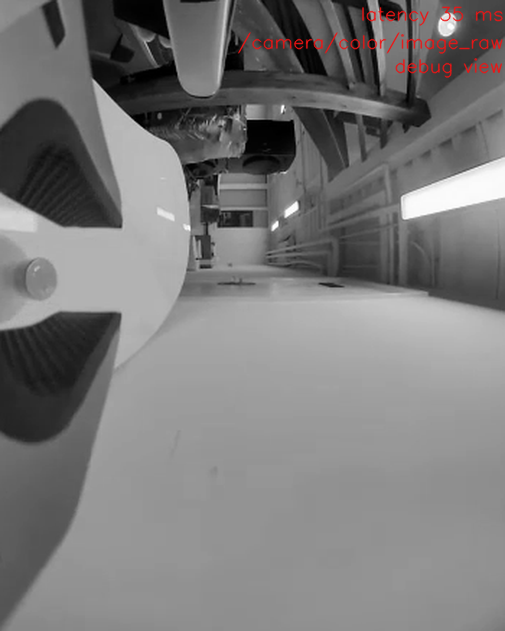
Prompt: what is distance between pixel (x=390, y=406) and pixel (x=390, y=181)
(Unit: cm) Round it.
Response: 195 cm

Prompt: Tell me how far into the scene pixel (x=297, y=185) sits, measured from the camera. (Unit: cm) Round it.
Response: 327 cm

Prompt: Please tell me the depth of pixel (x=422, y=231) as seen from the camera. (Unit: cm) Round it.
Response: 148 cm

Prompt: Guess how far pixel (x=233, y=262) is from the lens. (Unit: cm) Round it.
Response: 425 cm

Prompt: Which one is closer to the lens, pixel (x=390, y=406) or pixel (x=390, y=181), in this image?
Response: Pixel (x=390, y=406)

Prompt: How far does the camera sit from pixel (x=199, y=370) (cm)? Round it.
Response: 41 cm

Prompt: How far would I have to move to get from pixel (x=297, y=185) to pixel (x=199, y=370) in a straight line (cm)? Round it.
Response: 376 cm

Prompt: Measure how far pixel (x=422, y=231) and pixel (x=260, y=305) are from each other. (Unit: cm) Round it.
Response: 156 cm

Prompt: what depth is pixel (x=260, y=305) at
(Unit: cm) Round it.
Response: 97 cm

